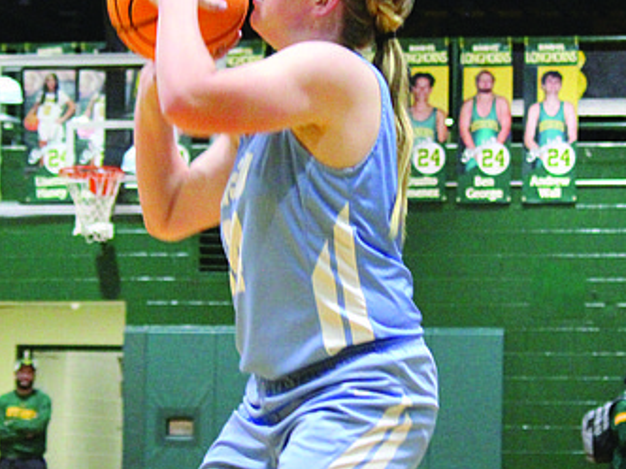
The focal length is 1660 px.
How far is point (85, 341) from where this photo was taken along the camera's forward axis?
17902 millimetres

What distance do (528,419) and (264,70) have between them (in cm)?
1166

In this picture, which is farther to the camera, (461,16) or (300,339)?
(461,16)

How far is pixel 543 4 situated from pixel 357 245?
16.1m

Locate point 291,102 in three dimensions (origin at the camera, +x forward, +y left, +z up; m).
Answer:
(2.72, 0.04, 0.22)

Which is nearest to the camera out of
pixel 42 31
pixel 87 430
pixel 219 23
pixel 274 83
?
pixel 274 83

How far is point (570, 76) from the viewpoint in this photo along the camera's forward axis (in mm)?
14412

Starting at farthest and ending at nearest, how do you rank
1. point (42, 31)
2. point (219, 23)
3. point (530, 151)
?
point (42, 31) → point (530, 151) → point (219, 23)

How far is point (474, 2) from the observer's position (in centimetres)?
1867

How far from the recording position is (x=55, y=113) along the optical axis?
1493 cm

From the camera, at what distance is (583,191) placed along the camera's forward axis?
14230 millimetres

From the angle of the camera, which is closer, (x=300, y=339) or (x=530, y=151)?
(x=300, y=339)

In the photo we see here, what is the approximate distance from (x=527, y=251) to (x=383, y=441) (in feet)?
38.2

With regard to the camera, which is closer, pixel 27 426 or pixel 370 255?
pixel 370 255

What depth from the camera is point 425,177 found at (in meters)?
14.5

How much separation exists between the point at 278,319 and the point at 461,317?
1157 cm

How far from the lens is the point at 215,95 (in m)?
2.68

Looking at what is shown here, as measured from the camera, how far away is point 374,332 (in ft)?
9.28

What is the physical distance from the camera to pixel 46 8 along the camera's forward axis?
21587 mm

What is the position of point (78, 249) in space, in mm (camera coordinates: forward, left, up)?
(14993, 2114, -137)

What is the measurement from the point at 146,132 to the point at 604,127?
38.3 feet

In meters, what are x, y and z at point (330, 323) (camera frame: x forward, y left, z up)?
(2.81, -0.03, -0.15)

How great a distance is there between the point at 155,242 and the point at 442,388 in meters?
2.87
